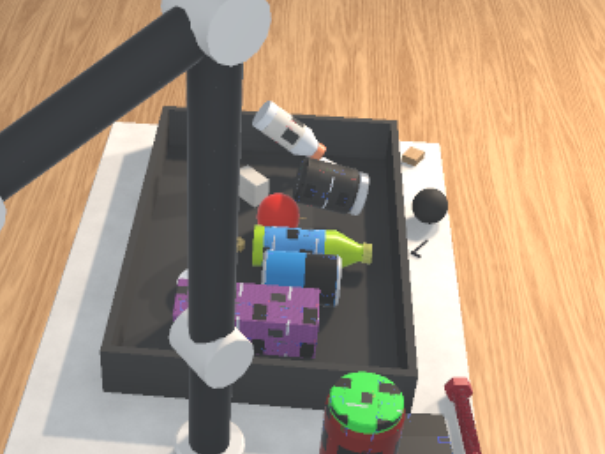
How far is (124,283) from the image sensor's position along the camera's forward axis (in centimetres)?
136.8

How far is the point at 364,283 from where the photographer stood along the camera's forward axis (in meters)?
1.516

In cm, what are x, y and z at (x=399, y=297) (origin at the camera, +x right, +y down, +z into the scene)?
(13.4, 9.8, 142.7)

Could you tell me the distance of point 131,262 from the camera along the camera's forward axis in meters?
1.407

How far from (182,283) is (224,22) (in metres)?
0.604

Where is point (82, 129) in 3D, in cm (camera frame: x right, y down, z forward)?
(-18.8, -8.3, 85.6)

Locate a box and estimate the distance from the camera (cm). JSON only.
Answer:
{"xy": [424, 447], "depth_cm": 124.4}

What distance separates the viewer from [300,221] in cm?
162.4

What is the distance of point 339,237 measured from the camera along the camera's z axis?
1504mm

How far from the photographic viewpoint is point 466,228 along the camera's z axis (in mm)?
2910

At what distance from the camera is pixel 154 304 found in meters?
1.445

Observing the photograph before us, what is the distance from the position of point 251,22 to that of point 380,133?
0.910 metres

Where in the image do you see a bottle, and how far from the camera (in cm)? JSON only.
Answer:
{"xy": [307, 244], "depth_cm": 149.3}

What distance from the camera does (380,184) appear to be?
1720mm
